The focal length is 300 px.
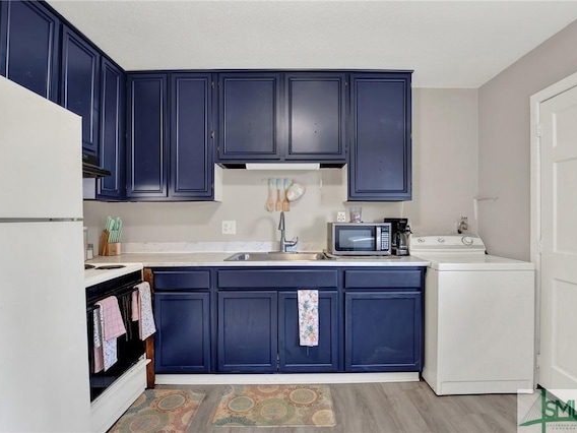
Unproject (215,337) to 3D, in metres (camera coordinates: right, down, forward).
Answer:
(-0.52, 0.88, 2.22)

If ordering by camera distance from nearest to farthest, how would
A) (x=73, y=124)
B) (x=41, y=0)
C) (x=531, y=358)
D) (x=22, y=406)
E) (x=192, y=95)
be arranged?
(x=22, y=406) < (x=73, y=124) < (x=41, y=0) < (x=531, y=358) < (x=192, y=95)

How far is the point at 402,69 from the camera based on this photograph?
244 centimetres

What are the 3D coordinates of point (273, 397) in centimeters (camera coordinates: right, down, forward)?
(-10, 122, 206)

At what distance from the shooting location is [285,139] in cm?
247

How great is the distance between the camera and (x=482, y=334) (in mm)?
2035

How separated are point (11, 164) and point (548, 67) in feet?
9.74

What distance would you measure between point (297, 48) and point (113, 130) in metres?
1.50

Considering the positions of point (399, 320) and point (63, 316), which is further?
point (399, 320)

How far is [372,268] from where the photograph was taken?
221cm

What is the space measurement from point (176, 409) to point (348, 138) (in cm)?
227

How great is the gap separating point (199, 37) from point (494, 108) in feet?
7.97

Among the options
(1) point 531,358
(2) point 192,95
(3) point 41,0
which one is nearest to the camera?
(3) point 41,0

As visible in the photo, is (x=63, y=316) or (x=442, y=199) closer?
(x=63, y=316)

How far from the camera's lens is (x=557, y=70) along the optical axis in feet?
6.38

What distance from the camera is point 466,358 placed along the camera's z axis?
2036 millimetres

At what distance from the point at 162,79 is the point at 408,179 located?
2171 millimetres

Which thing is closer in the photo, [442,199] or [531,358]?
[531,358]

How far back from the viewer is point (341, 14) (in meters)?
1.78

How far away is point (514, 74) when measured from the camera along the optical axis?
2325 mm

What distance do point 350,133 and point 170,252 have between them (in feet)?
6.21

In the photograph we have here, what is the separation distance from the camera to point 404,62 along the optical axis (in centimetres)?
233

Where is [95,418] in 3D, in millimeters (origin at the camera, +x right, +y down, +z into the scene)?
(-1033, 1084, 1668)
